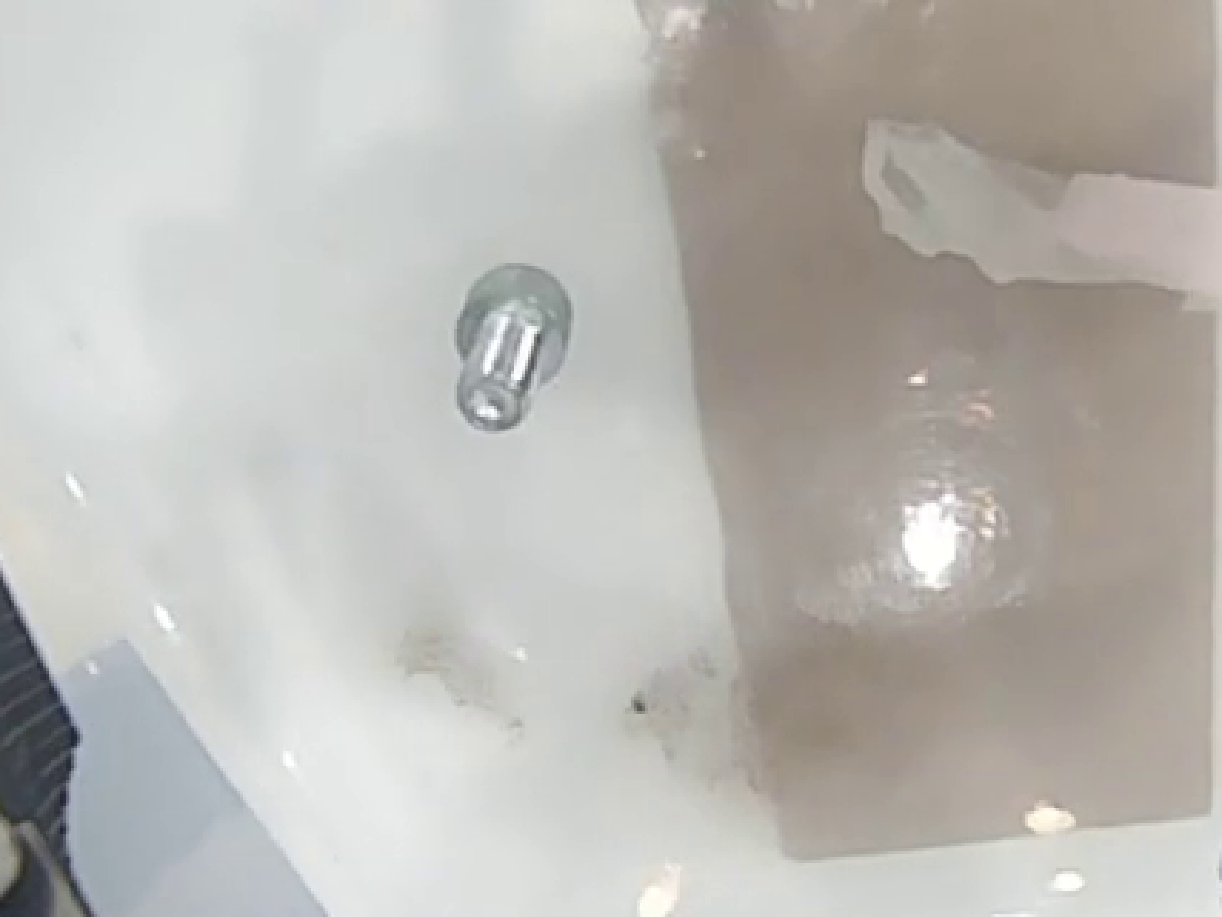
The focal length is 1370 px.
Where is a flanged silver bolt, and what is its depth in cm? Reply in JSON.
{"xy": [515, 329], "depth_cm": 15.4}
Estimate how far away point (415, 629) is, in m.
0.184
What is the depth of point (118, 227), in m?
0.155
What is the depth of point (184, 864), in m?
0.187
